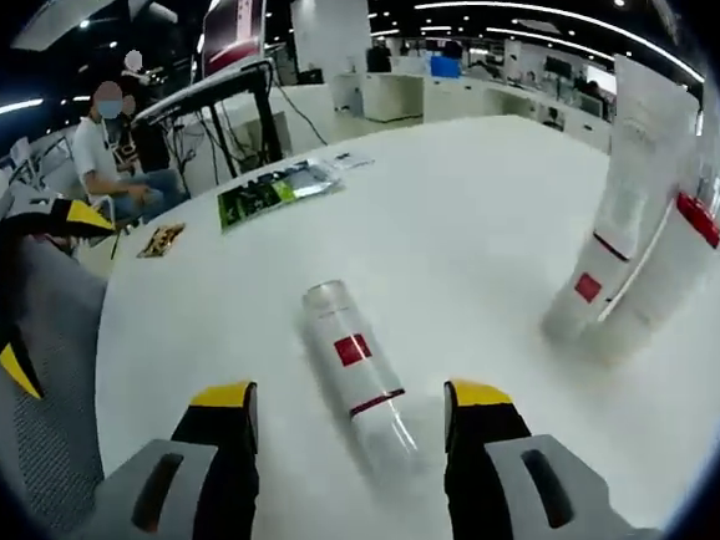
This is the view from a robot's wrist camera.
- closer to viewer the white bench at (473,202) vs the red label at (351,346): the red label
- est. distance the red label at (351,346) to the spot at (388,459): 5.9cm
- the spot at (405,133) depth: 46.7cm
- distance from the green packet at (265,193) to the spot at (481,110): 246.3cm
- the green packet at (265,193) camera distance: 31.2cm
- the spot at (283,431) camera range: 12.1cm
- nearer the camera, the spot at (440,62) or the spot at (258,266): the spot at (258,266)
